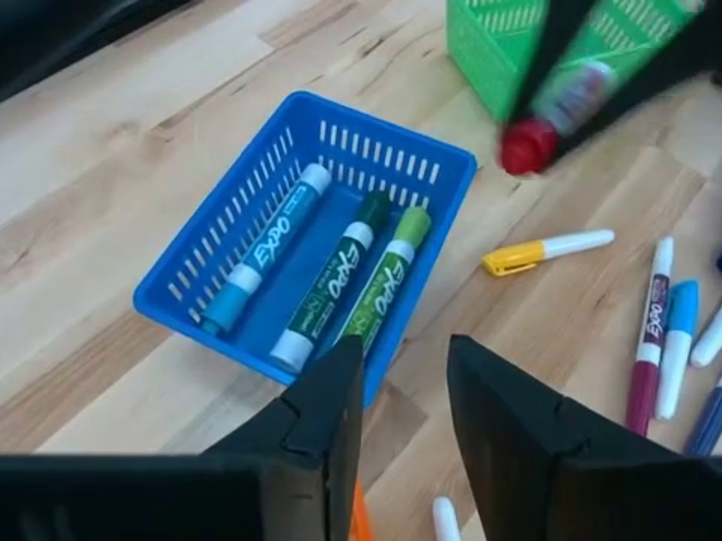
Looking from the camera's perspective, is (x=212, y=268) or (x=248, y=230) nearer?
(x=212, y=268)

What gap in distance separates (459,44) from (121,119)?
24.9 cm

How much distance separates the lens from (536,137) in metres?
0.17

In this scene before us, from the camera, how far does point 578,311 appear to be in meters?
0.28

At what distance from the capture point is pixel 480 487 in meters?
0.09

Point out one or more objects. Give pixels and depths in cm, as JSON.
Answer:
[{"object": "yellow-capped marker", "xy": [540, 251], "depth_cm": 28.9}, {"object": "blue basket", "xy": [205, 257], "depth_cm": 24.5}]

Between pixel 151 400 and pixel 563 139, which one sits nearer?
pixel 563 139

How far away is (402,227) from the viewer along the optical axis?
282 mm

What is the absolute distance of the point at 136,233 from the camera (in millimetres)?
296

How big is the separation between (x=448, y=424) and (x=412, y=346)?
0.04 m

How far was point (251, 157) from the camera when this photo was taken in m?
0.26

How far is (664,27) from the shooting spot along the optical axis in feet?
1.12

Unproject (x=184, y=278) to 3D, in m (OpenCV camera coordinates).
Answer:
(-0.086, 0.004, 0.236)

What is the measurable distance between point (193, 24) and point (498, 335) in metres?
0.34

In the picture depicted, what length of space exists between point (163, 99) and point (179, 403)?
222mm

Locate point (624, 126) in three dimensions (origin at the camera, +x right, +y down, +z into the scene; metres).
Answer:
(0.195, -0.106, 0.356)

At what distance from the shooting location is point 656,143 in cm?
35.0

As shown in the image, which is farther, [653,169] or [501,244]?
[653,169]
